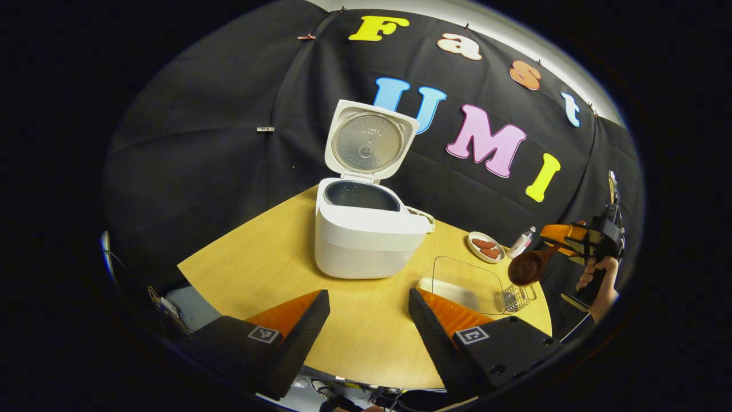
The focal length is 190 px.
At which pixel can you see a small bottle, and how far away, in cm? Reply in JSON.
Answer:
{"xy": [522, 242], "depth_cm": 58.5}

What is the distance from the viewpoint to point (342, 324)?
0.291 meters

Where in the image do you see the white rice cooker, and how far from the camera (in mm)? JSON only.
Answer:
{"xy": [366, 240], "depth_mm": 315}

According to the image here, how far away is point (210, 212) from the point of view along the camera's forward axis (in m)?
0.668

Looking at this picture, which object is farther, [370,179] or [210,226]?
[210,226]

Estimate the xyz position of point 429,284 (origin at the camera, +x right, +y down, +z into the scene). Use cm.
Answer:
(16.2, 21.8, 41.9)

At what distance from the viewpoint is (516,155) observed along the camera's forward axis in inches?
23.76

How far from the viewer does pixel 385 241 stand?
32.4cm

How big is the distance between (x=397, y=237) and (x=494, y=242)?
26.05 inches

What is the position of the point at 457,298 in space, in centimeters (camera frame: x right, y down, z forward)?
(24.9, 27.6, 40.3)

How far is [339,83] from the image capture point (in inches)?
26.69

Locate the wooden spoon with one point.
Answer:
[529,266]

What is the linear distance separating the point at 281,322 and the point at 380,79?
3.186ft

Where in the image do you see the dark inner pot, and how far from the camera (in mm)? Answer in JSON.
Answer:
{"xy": [361, 196], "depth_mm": 572}

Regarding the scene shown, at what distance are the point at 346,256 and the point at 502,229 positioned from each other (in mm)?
866

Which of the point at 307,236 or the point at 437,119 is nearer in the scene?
the point at 307,236

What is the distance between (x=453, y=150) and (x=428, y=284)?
25.24 inches

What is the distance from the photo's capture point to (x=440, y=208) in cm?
83.4

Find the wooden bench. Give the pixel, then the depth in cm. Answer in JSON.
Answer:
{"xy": [366, 337], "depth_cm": 27.1}

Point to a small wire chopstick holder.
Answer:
(517, 297)

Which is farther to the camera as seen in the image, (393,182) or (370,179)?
(393,182)

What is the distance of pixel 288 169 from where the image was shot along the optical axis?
0.911 metres

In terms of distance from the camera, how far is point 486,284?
0.481 m
